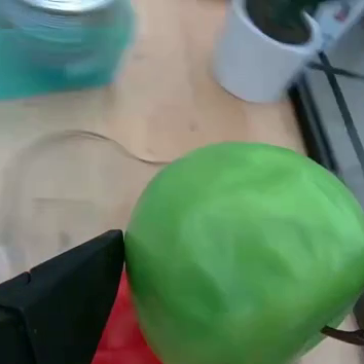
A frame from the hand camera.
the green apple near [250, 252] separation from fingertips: 33 mm.
